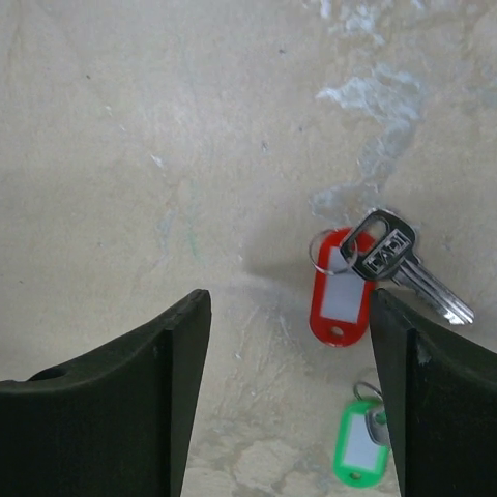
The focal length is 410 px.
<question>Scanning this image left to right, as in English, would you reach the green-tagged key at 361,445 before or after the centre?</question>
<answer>after</answer>
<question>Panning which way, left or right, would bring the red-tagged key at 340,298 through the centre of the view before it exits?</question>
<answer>right</answer>
